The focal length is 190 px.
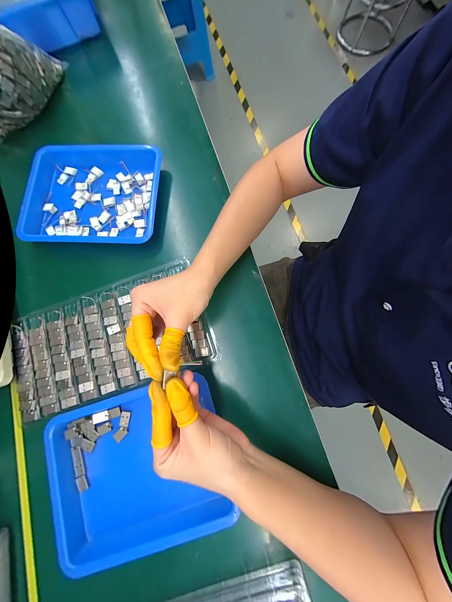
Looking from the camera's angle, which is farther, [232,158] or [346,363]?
[232,158]

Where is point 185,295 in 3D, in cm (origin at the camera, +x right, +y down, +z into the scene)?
(-4.0, -0.6, 19.3)

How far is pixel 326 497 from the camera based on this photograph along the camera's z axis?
204 millimetres

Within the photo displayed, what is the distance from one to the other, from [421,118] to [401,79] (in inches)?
1.48

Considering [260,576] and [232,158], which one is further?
[232,158]

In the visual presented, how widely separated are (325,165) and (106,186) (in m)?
0.338

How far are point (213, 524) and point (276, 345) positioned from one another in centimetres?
21.7

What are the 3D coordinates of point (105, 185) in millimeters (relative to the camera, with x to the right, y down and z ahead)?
(-205, -197, 327)

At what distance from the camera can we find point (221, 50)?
4.515ft

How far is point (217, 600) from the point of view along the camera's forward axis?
21.6 centimetres

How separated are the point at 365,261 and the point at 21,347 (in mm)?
493

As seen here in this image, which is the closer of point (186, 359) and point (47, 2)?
point (186, 359)

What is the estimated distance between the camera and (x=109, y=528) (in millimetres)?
238

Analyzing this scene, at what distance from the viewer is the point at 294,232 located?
1099mm

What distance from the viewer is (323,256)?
37.7 centimetres

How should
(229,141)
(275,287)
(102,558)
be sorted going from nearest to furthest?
(102,558) < (275,287) < (229,141)

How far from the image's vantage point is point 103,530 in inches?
9.37

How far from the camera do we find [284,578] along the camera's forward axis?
221mm

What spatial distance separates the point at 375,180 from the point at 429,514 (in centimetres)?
36.1

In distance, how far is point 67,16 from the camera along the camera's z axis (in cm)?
36.5

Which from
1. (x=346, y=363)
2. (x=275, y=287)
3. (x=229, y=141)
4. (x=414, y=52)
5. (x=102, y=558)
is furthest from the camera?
(x=229, y=141)

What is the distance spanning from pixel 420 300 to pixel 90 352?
39.0 cm

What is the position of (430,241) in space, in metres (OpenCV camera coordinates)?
(0.175, -0.051, 0.164)
